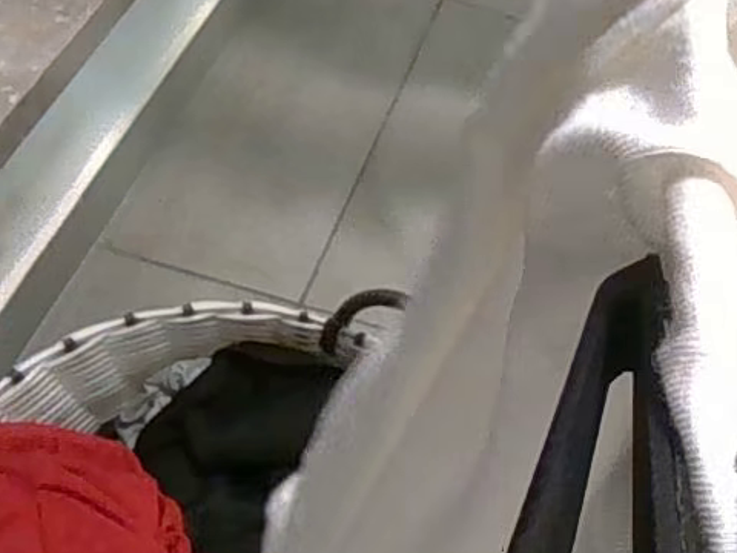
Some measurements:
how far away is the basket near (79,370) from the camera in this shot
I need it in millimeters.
roughly 760 millimeters
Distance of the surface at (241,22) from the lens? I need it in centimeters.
roughly 144.7 centimeters
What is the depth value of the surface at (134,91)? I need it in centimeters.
roughly 122.0 centimeters
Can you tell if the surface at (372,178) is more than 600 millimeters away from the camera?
yep
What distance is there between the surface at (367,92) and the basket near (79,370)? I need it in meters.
roughly 0.737 meters
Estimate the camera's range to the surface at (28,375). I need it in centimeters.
roughly 72.6 centimeters
